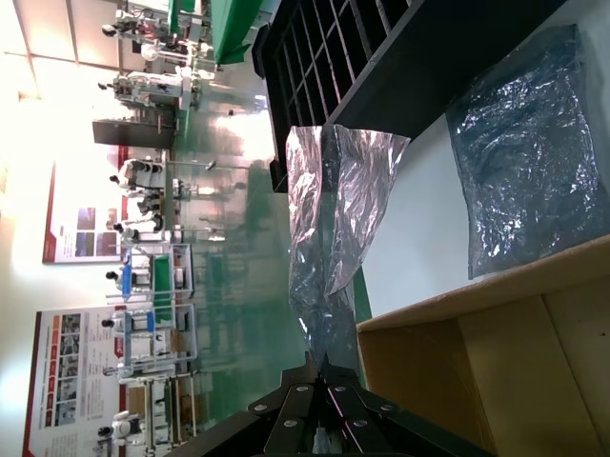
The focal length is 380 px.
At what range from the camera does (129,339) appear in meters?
5.79

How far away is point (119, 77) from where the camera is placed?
5.17 m

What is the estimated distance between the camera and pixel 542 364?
384mm

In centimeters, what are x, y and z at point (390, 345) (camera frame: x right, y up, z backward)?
(10.0, -13.6, -42.7)

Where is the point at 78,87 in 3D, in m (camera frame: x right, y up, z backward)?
(-4.153, 2.593, -6.866)

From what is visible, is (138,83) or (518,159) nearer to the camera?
(518,159)

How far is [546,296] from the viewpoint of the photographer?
1.253ft

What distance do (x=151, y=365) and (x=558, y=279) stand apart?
6.52 metres

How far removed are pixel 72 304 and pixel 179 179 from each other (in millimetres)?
2889

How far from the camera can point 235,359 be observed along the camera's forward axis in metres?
4.41

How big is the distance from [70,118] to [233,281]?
16.791 feet

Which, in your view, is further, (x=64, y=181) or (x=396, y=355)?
(x=64, y=181)

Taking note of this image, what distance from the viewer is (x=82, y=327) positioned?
6.29m

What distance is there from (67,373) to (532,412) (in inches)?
288.73

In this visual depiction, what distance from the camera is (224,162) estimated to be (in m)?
4.83

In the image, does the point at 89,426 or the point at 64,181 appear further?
the point at 64,181

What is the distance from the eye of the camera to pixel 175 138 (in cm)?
746.7
